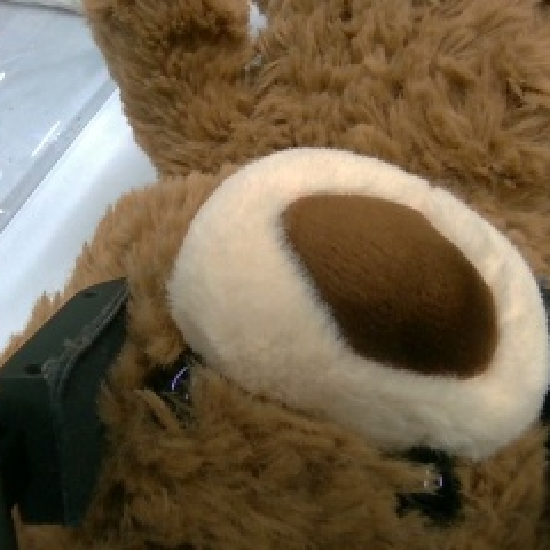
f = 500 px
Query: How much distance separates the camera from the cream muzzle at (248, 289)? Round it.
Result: 3 inches.
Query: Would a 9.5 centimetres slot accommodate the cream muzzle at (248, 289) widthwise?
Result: Yep.
